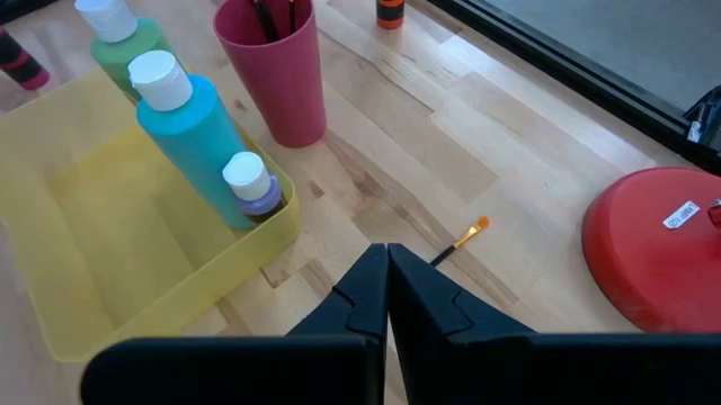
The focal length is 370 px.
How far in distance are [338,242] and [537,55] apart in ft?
0.97

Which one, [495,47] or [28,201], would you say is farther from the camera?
[495,47]

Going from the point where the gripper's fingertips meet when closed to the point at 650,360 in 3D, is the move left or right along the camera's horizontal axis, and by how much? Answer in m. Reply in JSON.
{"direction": "right", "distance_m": 0.018}

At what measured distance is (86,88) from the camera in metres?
0.36

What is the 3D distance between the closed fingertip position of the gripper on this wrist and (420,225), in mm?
215

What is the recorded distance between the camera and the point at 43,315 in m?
0.23

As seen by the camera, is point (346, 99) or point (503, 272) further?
point (346, 99)

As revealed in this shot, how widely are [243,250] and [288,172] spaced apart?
11.4 centimetres

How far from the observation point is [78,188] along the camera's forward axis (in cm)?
36.5

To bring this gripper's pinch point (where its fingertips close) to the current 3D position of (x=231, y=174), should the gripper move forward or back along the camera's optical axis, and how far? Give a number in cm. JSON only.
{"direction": "forward", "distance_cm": 12.2}

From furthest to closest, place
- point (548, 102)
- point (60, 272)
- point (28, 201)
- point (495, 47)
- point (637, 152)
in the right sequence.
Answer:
point (495, 47)
point (548, 102)
point (637, 152)
point (28, 201)
point (60, 272)

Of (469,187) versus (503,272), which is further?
(469,187)

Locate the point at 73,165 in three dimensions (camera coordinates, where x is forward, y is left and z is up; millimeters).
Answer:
(379, 296, 35)

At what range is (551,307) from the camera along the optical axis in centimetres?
27.8

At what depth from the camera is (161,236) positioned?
0.33 meters

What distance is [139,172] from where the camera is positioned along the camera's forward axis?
369mm

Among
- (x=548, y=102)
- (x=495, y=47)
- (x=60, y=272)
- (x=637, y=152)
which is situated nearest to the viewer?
(x=60, y=272)

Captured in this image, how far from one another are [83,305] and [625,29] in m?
2.14

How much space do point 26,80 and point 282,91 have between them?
360 mm

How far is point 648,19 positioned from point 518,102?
187.4cm

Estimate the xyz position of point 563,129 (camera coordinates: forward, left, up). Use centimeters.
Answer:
(35.7, -20.1, 6.8)

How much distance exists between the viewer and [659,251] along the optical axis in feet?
0.87

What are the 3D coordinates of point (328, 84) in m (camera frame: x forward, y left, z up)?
(0.409, 0.033, 0.128)

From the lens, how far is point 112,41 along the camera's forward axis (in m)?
0.24

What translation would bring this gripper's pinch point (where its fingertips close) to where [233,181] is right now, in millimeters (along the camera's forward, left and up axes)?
(120, 88, 30)

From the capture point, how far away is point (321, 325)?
62 millimetres

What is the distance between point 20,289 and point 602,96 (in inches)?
22.36
